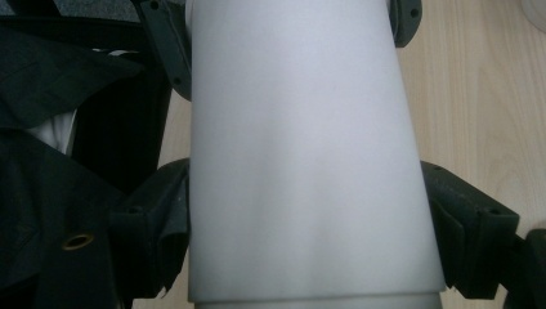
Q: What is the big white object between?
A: The white object is between the black parts of the gripper.
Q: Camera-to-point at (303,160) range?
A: 69 millimetres.
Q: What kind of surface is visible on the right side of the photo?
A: A light wood-grain surface.
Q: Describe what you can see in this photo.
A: A large, smooth white object with a slightly tapered shape fills the middle of the view, with black gripper parts on both sides of it. Behind it is a light wood-grain surface. On the left there is dark fabric, with a small metal ring near the bottom.
